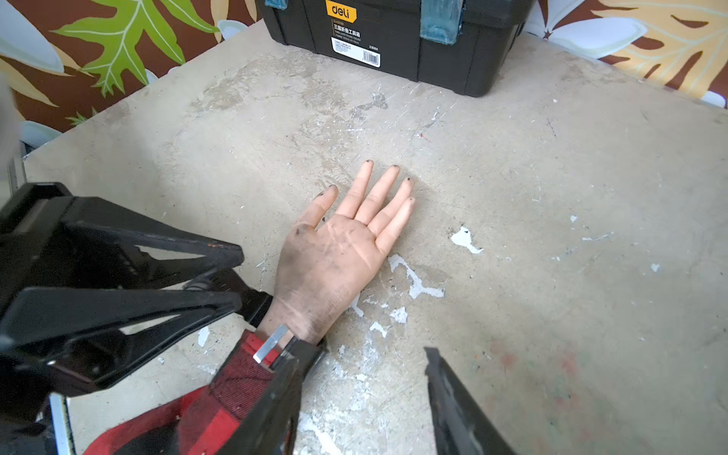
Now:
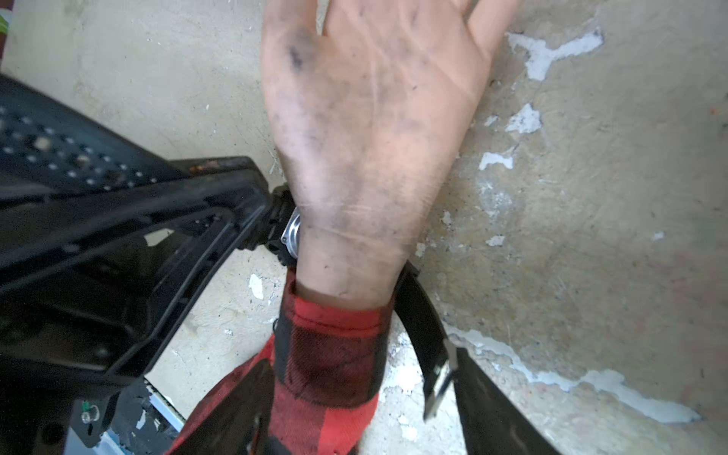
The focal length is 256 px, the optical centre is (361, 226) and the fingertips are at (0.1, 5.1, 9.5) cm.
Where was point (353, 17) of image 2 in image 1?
[329, 227]
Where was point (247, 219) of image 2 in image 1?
[221, 313]
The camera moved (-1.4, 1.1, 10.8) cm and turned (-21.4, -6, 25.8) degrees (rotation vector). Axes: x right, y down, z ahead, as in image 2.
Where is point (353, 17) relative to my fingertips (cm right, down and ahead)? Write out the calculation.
Match in image 1: (329, 227)
Lens distortion: small, but non-square pixels can throw off triangulation
Estimated depth ≈ 9.2 cm
Right of the camera ≈ -0.3 cm
Down from the camera ≈ -7.0 cm
From the fingertips = (right, down, depth) − fingertips = (-0.3, -7.0, 9.2) − (0.1, 5.1, 9.5) = (-0.4, -12.1, -0.3) cm
Between the fingers? no
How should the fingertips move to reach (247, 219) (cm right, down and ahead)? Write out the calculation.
Match in image 1: (221, 313)
Lens distortion: small, but non-square pixels can throw off triangulation
Estimated depth ≈ 8.9 cm
Right of the camera = (x − centre x) × depth ÷ focal length = (247 − 361) × 8.9 ÷ 256 = -4.0 cm
Down from the camera = (y − centre y) × depth ÷ focal length = (219 − 226) × 8.9 ÷ 256 = -0.2 cm
From the fingertips = (right, down, depth) − fingertips = (-4.0, -0.2, 8.9) − (0.1, 5.1, 9.5) = (-4.1, -5.3, -0.6) cm
Between the fingers? no
